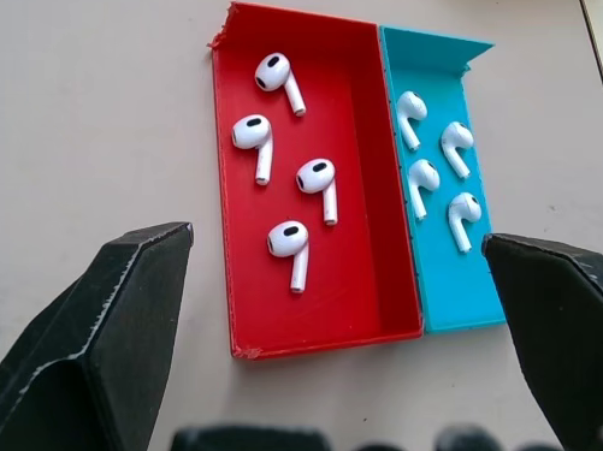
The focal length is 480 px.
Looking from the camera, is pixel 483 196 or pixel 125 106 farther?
pixel 483 196

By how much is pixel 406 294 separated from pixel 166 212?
104 millimetres

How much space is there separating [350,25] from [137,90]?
10.0 centimetres

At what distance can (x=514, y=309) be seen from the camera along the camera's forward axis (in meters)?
0.092

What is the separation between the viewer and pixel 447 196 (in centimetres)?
24.4

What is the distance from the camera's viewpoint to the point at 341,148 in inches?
9.00

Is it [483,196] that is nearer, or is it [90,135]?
[90,135]

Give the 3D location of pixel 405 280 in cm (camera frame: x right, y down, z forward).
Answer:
(4.3, 2.3, 19.9)

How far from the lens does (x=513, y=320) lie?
0.094 meters

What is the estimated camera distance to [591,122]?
30.6cm

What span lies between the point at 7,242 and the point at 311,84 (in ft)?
0.478

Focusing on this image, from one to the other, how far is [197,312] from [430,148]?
5.65 inches

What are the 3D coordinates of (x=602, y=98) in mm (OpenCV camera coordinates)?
(205, -87, 316)

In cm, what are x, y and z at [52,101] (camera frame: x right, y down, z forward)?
(-9.9, -4.9, 18.7)

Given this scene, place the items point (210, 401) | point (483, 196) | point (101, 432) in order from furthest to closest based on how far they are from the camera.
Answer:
point (483, 196) → point (210, 401) → point (101, 432)

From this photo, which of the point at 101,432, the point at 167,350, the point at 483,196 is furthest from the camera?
the point at 483,196

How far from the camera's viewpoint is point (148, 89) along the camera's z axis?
0.203 metres

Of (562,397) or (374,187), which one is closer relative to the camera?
(562,397)

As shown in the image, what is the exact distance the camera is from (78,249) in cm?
17.6

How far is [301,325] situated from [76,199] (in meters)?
0.102

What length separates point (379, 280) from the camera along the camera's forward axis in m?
0.214

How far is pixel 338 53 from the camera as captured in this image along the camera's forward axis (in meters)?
0.232

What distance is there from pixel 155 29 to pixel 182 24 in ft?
0.042
